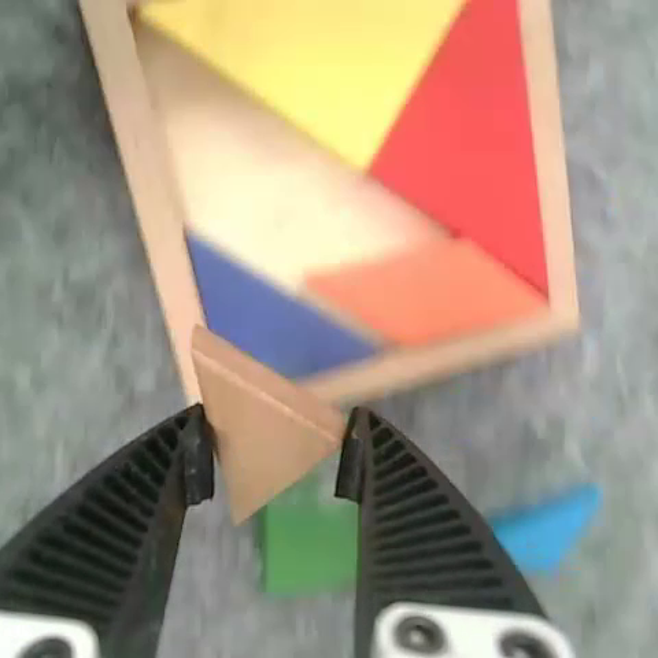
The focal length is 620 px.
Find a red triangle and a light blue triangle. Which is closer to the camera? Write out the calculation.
Red triangle: pixel (458, 156), depth ≈ 17.0 cm
Light blue triangle: pixel (540, 533), depth ≈ 20.3 cm
Comparison: 17.0 < 20.3
Closer: red triangle
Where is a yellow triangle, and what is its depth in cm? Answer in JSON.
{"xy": [339, 65], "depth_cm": 15.8}
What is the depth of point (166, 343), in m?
0.174
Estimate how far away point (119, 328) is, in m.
0.170
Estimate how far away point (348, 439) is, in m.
0.117
